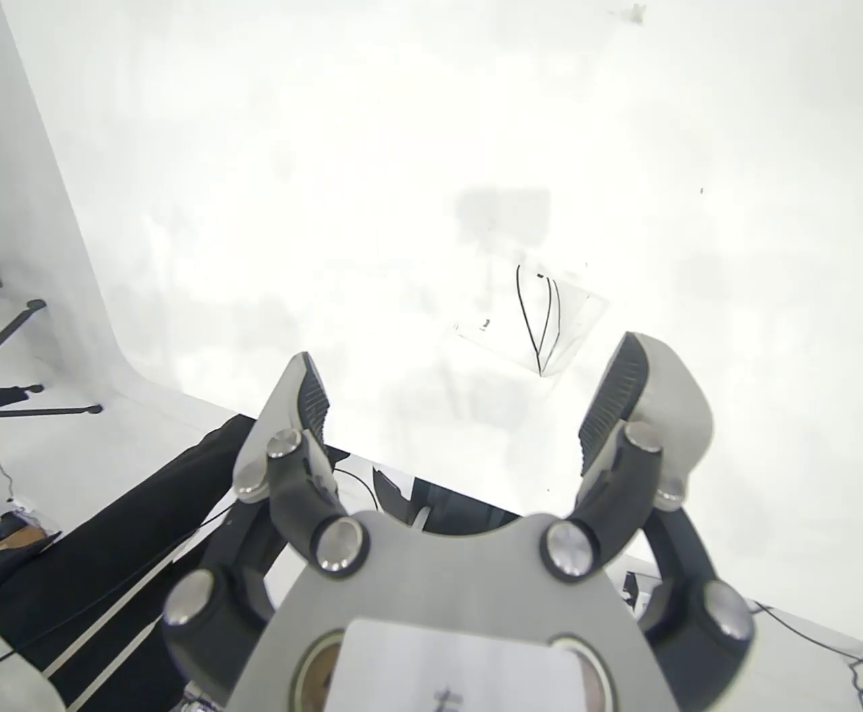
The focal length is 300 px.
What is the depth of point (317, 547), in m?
0.058
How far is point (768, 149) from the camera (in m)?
0.173
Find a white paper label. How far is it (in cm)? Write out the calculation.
Location: (391, 666)
Opposite edges: (336, 665), (579, 665)
Span in pixels = 579 - 336 = 243 px
Actual span ≈ 3.6 cm
Distance from the camera = focal length * actual span / span in pixels = 300 * 3.6 / 243 = 4.4 cm
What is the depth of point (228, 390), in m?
0.373
